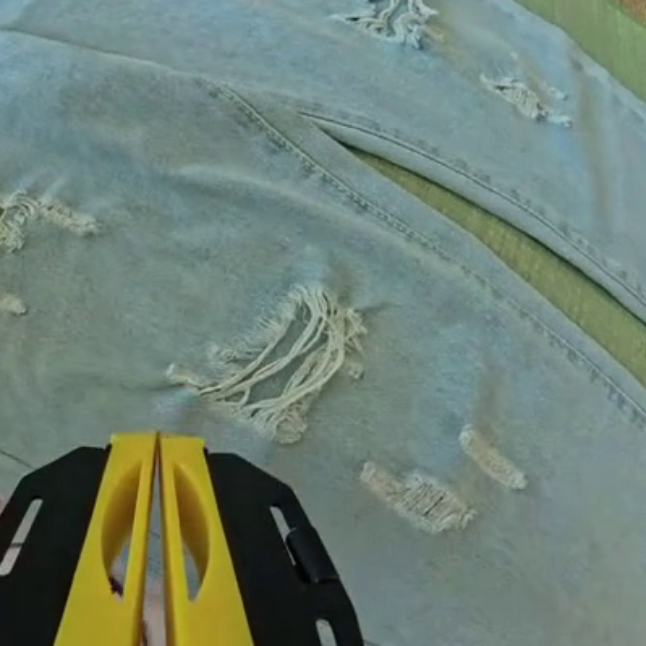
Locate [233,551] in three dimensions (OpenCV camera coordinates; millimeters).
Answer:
(-15, 41, 75)

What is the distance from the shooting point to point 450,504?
220 millimetres

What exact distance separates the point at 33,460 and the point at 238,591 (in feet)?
0.539

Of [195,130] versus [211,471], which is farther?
[195,130]

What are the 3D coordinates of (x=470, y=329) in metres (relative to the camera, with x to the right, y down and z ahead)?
(0.078, 0.001, 0.244)

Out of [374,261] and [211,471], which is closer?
[211,471]

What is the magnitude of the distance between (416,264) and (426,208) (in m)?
0.035

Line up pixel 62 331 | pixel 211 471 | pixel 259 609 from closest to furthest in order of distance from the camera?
pixel 259 609 < pixel 211 471 < pixel 62 331

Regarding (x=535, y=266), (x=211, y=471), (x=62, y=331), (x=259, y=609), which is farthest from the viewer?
(x=535, y=266)

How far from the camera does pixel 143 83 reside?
0.750 feet

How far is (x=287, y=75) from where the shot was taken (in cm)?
26.6

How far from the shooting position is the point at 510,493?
231mm

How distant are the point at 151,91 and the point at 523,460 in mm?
277

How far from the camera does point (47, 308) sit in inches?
7.80

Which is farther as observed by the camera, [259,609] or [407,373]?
[407,373]

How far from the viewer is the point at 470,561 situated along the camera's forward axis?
21.7cm

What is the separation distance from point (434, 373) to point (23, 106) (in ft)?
0.876

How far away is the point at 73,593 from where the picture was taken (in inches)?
2.21

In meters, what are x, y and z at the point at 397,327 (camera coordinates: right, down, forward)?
(0.037, 0.002, 0.235)

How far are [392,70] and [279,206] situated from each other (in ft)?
0.442

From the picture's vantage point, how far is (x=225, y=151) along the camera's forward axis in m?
0.236

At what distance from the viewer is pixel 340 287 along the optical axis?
23.3 cm

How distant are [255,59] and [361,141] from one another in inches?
3.27
